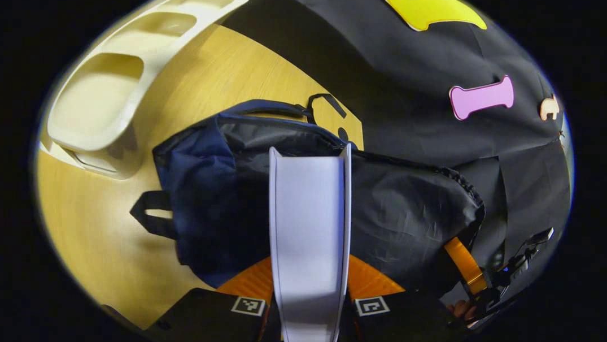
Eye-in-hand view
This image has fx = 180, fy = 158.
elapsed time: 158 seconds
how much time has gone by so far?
158 seconds have gone by.

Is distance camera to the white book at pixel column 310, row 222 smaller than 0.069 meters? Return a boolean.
False

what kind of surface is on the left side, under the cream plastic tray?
it's a light wood-look surface.

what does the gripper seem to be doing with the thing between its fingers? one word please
holding

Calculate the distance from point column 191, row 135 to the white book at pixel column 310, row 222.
0.195 meters

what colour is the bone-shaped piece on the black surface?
it's a pinkish purple.

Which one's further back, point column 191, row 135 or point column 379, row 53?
Point column 379, row 53

